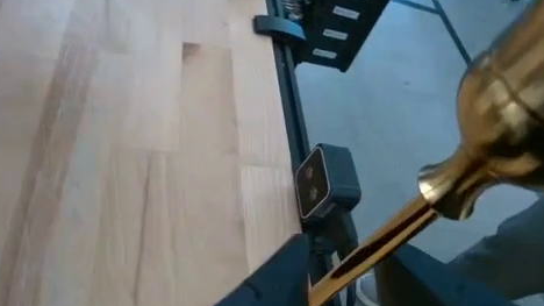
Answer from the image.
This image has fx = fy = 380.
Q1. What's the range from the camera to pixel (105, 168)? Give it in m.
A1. The depth is 0.27 m.

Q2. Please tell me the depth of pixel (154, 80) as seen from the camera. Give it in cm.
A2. I'd say 34 cm.

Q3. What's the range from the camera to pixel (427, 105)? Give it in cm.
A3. About 197 cm from the camera.

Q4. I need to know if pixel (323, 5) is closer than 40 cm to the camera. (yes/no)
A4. no

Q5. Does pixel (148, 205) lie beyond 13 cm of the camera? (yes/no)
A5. yes

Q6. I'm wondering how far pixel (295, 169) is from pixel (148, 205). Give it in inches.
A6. They're about 5 in apart.

